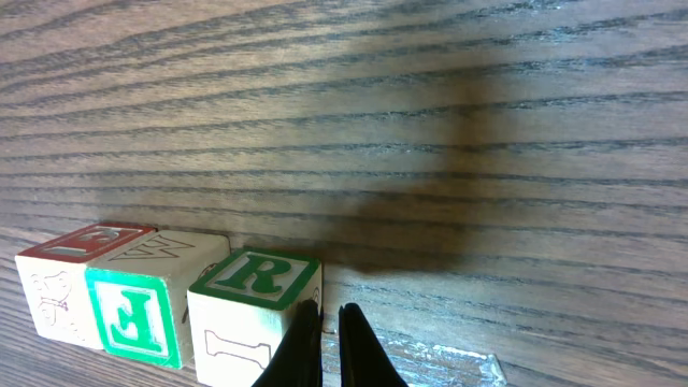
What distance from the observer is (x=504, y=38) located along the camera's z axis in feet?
0.272

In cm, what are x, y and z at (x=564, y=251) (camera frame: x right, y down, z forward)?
(5.9, 1.6, 9.2)

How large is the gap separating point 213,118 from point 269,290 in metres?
0.056

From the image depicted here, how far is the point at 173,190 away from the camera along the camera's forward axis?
12.3 centimetres

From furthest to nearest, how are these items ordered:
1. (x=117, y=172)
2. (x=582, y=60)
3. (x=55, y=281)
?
1. (x=117, y=172)
2. (x=55, y=281)
3. (x=582, y=60)

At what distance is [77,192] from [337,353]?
0.117 m

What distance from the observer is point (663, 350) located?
0.300ft

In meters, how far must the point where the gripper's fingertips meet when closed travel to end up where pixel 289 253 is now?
0.030

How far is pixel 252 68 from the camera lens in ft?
0.336

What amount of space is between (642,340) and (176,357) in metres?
0.129

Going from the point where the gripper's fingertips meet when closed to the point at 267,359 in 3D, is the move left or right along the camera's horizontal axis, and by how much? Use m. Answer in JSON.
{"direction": "left", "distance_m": 0.020}

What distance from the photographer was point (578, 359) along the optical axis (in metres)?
0.098

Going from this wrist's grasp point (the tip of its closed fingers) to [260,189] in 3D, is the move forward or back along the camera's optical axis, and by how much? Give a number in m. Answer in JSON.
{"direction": "forward", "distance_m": 0.018}

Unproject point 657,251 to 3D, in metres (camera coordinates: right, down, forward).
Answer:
(0.078, 0.015, 0.086)

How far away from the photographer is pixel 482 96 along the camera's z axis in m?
0.088

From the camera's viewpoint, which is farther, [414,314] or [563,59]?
[414,314]

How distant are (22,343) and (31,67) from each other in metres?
0.141

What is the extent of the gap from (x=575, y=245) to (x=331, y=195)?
67 millimetres

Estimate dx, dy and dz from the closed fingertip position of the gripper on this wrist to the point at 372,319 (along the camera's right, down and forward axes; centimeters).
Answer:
(1.1, 0.7, 1.9)

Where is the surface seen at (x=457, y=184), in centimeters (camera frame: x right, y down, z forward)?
(3.2, -0.2, 9.5)

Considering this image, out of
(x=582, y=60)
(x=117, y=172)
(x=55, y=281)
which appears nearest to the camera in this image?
(x=582, y=60)

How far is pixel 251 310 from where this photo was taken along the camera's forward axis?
0.091 meters

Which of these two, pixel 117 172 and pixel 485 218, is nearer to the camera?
pixel 485 218

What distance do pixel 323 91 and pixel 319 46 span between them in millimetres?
12

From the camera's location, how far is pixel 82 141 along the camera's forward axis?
129mm

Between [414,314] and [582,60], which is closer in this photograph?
[582,60]

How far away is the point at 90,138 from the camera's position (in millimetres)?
127
